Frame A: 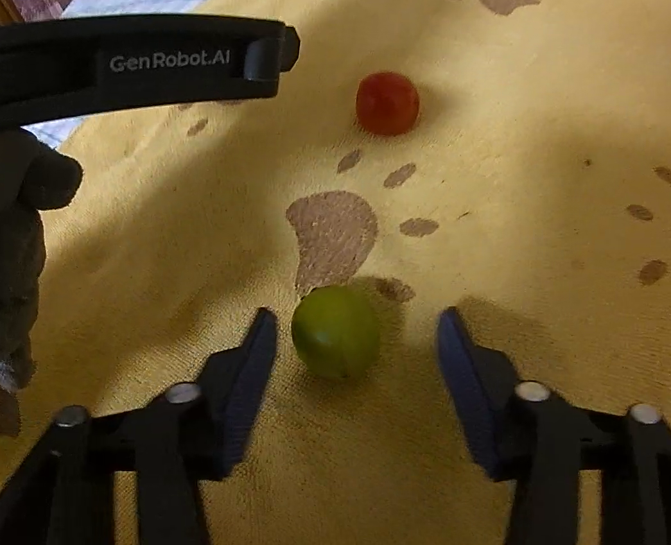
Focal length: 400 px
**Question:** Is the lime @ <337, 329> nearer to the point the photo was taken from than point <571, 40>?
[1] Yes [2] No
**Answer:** 1

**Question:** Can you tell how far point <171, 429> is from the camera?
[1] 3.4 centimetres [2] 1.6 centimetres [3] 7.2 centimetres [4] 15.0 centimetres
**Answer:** 3

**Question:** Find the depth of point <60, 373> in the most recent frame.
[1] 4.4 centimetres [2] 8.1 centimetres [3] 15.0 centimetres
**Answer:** 3

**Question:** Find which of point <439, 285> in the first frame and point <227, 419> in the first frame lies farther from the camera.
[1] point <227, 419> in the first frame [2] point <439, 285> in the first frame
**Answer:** 2

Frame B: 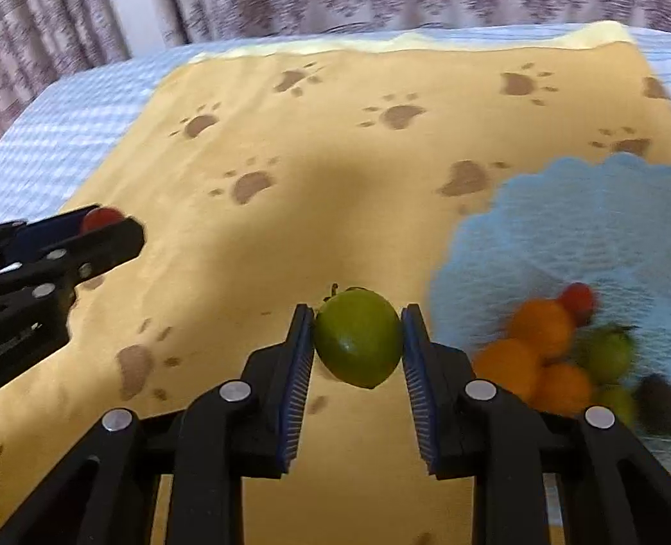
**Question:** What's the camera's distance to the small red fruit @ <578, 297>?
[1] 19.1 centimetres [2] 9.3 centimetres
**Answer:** 1

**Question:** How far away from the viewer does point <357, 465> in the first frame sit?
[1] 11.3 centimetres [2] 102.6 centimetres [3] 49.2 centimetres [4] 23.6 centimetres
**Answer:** 1

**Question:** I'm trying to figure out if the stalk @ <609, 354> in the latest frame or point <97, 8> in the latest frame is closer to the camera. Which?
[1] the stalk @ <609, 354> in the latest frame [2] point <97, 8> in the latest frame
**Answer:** 1

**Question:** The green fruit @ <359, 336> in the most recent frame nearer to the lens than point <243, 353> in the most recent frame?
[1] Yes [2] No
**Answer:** 1

